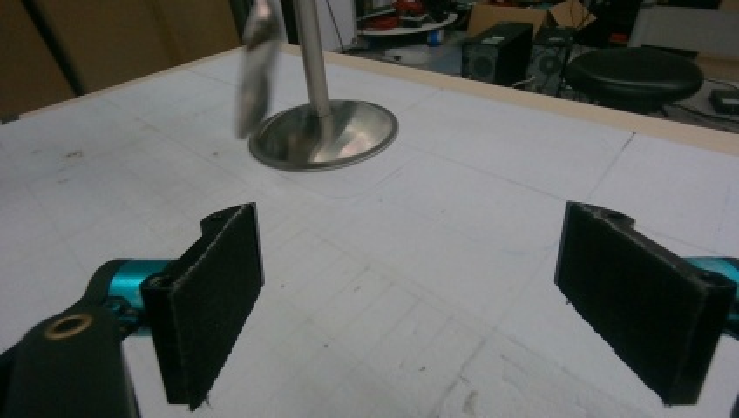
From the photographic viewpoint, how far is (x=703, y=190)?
259 millimetres

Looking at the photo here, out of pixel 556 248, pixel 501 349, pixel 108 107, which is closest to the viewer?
pixel 501 349

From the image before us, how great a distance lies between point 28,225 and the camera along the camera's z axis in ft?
0.964

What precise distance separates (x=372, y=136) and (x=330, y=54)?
0.301m

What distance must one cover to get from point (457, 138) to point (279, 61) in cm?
35.6

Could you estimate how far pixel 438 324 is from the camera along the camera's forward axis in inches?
7.65

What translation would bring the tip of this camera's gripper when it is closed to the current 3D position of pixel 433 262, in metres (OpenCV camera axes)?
(0.030, 0.026, 0.116)

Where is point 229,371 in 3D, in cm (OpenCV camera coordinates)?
(-6.8, 7.9, 18.3)

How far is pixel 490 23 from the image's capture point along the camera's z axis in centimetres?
229.2

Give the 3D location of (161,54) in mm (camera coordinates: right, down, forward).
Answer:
(-824, -609, 1491)

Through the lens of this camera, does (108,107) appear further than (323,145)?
Yes

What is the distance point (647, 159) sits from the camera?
0.965 feet

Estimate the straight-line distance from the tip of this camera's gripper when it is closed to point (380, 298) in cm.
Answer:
10.7

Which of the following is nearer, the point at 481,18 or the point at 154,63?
the point at 154,63

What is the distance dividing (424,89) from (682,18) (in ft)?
5.466

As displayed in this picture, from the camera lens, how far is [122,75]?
150.2 centimetres

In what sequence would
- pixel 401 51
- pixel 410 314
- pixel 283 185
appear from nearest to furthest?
pixel 410 314 < pixel 283 185 < pixel 401 51

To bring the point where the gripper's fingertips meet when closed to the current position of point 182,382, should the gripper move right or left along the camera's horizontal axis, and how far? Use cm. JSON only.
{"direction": "left", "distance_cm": 4.1}

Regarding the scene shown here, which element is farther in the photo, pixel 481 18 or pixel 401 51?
pixel 401 51

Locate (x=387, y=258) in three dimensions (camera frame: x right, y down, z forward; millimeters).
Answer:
(12, 31, 234)

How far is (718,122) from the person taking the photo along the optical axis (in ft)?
5.005

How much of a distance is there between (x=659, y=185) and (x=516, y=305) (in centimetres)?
16.1

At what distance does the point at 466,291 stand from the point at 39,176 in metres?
0.402

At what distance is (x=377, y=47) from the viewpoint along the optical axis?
2.468m

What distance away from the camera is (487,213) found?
0.853 ft

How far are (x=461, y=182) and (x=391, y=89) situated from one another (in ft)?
0.677

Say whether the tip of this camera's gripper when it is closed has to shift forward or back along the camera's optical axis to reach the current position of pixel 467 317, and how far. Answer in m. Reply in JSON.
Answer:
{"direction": "forward", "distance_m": 0.084}
